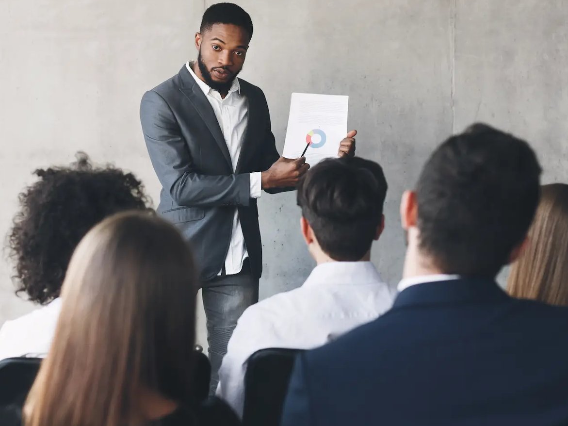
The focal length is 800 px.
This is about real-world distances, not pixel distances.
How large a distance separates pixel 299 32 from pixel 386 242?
105cm

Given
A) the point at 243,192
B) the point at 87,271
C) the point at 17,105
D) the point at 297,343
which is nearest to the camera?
the point at 87,271

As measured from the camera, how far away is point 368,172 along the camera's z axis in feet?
6.71

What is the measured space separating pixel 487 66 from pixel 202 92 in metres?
1.43

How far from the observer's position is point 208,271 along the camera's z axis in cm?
304

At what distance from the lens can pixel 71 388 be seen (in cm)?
106

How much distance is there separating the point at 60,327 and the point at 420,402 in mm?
502

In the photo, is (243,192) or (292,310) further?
(243,192)

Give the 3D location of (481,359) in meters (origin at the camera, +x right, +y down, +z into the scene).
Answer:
(0.27, 0.20, 1.08)

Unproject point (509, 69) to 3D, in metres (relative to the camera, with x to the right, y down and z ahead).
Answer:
(1.04, -0.67, 3.73)

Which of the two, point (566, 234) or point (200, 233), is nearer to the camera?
point (566, 234)

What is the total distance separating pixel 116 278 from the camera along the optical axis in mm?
1078

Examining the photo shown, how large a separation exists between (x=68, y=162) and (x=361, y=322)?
7.15 ft

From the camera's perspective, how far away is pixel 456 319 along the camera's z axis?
110cm

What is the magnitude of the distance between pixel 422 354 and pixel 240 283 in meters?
2.07

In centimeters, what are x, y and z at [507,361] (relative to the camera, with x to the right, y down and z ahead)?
(30, 20, 109)

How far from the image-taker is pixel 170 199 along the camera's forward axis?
122 inches

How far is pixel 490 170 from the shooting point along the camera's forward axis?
1.16 meters

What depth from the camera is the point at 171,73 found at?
11.8ft

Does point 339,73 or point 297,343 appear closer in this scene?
point 297,343

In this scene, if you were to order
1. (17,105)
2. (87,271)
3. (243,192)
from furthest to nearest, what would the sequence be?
(17,105), (243,192), (87,271)

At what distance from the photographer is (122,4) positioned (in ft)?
11.7

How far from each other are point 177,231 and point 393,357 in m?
0.36
